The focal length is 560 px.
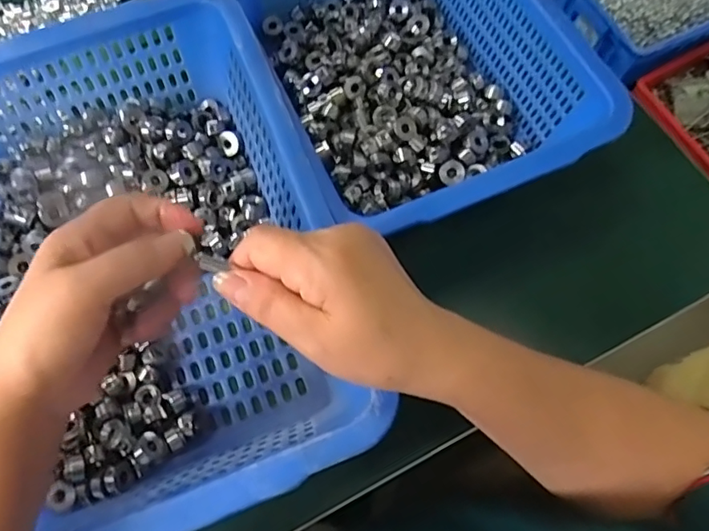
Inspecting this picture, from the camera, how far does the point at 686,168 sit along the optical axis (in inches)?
19.65

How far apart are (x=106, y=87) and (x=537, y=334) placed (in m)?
0.483

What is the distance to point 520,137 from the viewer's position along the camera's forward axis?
1.629ft

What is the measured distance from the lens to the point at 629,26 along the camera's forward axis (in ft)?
4.594

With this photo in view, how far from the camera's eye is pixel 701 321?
1.378 m

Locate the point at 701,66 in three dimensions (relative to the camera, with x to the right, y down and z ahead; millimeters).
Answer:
(870, -505, 1477)

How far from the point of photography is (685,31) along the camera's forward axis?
1.405 meters

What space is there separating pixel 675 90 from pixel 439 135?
122.4 cm

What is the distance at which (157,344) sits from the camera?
1.392 feet

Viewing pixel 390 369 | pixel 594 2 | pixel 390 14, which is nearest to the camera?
pixel 390 369

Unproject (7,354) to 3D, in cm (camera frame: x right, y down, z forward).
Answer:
(-16.6, 4.2, 25.7)

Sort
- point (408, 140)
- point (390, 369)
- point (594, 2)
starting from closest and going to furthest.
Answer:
point (390, 369)
point (408, 140)
point (594, 2)

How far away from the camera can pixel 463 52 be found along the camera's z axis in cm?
52.2

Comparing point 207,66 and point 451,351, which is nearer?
point 451,351

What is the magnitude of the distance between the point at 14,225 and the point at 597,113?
0.437m

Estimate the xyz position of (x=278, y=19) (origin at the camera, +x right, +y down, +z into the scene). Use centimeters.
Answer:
(-7.4, -23.5, 52.0)

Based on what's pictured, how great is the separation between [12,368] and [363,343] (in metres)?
0.167

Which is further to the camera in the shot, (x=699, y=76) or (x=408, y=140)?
(x=699, y=76)

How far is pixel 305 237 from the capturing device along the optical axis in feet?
0.917

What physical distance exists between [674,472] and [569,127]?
0.822ft

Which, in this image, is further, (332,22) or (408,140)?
(332,22)

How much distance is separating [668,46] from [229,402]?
4.279ft

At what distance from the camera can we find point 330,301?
10.50 inches
